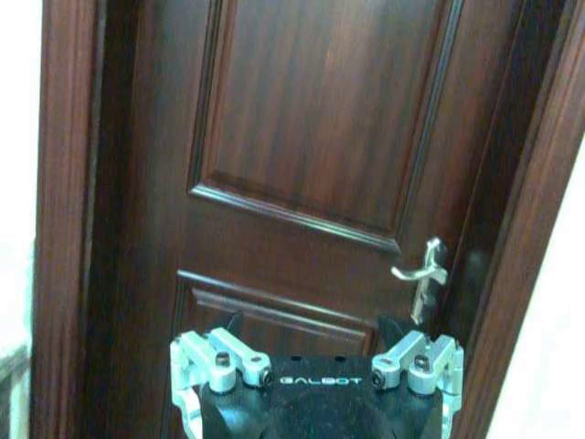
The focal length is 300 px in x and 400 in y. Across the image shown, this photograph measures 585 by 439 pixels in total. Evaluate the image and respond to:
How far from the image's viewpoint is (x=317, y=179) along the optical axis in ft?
2.081

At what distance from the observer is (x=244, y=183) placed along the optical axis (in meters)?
0.631

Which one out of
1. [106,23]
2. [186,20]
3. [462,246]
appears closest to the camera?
[106,23]

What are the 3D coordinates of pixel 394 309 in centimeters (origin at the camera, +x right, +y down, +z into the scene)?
(22.3, 15.1, 68.2)

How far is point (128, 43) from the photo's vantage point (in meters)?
0.540

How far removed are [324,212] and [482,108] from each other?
361mm

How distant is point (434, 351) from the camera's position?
149 millimetres

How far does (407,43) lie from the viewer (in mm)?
596

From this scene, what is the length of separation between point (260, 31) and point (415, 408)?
1.921ft

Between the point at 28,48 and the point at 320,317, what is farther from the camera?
the point at 320,317

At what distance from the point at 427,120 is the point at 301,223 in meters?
0.308

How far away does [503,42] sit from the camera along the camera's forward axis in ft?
1.955

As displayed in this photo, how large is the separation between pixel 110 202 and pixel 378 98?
1.799 ft

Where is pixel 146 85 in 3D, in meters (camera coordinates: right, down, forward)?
(-0.295, -0.200, 0.584)

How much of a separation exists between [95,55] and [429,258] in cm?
69.4

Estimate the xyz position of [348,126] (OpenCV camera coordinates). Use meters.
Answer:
(0.107, -0.147, 0.619)

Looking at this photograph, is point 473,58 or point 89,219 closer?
point 89,219

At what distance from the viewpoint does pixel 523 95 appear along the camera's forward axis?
0.554 metres

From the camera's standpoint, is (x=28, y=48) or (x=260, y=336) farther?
(x=260, y=336)

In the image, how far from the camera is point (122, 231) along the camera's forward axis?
618mm

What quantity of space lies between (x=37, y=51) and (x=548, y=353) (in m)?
1.021

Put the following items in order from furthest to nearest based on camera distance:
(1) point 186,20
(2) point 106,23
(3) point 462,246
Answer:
(3) point 462,246
(1) point 186,20
(2) point 106,23

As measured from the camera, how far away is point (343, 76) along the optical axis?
60.3cm
